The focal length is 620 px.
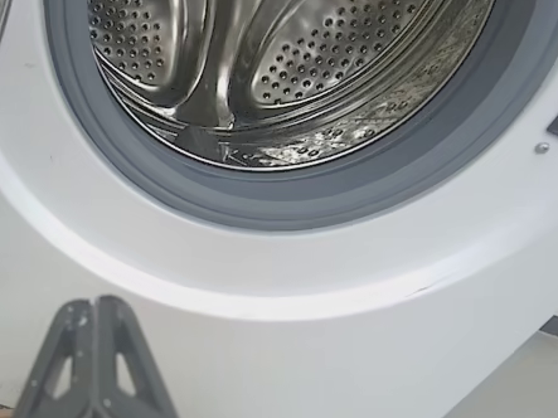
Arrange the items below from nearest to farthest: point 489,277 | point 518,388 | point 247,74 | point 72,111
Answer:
point 72,111 → point 489,277 → point 247,74 → point 518,388

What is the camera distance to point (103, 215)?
0.490m

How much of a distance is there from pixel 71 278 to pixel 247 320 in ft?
0.512

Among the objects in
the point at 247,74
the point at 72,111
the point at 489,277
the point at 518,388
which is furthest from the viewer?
the point at 518,388

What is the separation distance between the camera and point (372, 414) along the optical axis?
0.619 metres

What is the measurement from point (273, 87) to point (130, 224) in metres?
0.421

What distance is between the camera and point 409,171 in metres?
0.508

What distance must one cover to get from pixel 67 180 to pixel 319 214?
201mm

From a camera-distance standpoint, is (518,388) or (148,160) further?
(518,388)

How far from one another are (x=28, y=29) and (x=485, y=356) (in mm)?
464

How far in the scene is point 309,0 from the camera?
2.682ft

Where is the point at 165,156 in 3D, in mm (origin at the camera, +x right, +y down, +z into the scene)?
(-87, -41, 483)

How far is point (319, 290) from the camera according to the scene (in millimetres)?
549

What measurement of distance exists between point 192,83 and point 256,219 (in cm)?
39.0

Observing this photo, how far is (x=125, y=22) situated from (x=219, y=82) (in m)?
0.151

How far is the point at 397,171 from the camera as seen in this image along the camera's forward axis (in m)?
0.507

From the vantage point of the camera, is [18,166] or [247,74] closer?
[18,166]

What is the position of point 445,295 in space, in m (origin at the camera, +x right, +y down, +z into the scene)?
(0.129, 0.071, 0.545)

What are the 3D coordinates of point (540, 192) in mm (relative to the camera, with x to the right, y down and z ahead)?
(187, -10, 523)

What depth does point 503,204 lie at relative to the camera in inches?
20.75

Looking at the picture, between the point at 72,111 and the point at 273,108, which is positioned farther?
the point at 273,108

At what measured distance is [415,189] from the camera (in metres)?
0.516

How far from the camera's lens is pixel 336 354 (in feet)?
1.874
